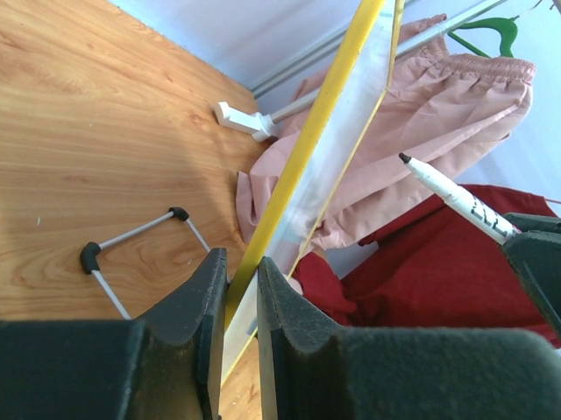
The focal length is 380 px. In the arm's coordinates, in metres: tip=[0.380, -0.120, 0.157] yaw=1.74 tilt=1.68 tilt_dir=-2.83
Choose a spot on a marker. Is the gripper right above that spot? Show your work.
Marker: at (459, 200)
Going straight down, the gripper lands at: (241, 260)
Offset right in the picture ≈ 0.054 m
Offset up in the picture ≈ 0.033 m
Picture right, in the arm's axes = (cos(yaw), sin(yaw)) = (cos(1.74), sin(1.74)) = (-0.168, 0.986)
Picture up, in the arm's axes = (-sin(yaw), cos(yaw)) = (-0.986, -0.168)
Move = offset right × picture right + offset up × picture up = 0.054 × (-0.168, 0.986) + 0.033 × (-0.986, -0.168) = (-0.042, 0.048) m
New position = tip + move = (0.380, -0.120) + (-0.042, 0.048) = (0.338, -0.072) m
Distance to move = √((-0.042)² + 0.048²) = 0.064 m
Lined up (within 0.02 m)? 0.064 ≥ 0.02, so no
